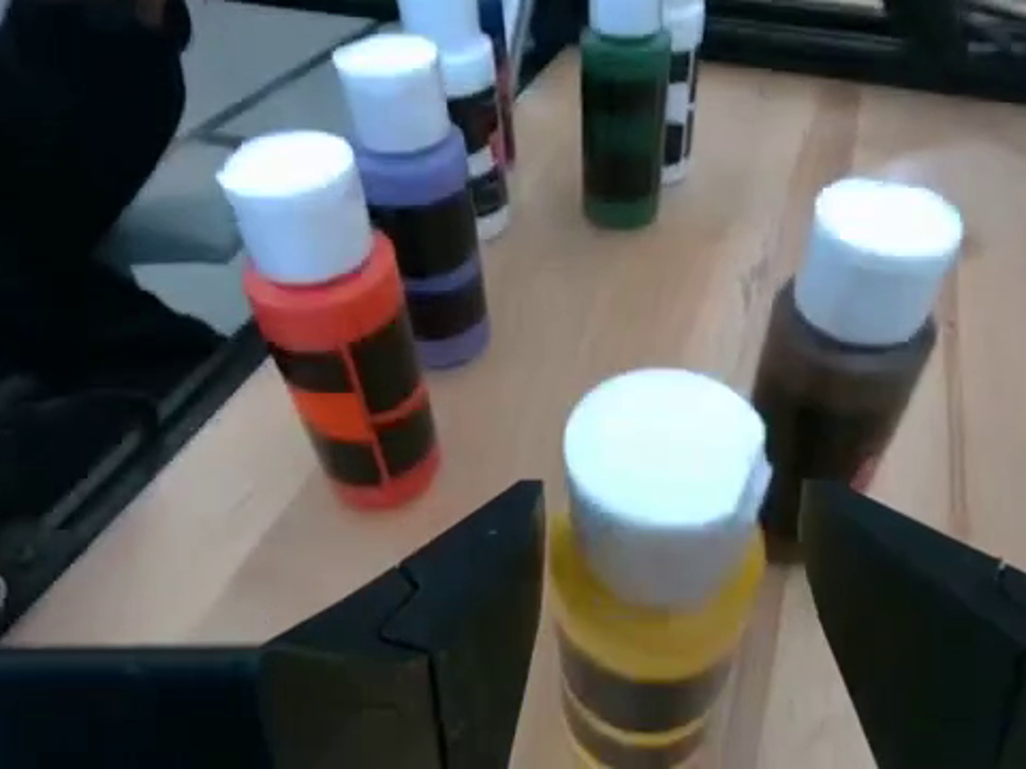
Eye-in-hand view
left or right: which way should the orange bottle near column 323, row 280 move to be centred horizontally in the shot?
right
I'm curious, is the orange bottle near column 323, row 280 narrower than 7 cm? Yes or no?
yes
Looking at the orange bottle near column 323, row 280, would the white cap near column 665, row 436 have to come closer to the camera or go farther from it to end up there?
farther
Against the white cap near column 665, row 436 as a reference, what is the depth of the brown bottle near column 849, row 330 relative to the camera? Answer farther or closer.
farther
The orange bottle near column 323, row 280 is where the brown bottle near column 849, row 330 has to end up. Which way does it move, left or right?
left
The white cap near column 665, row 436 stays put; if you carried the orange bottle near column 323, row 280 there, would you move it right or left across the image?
right
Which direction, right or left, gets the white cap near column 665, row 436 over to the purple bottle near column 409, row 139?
left
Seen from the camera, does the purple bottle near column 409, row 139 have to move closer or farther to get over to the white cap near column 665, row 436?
closer
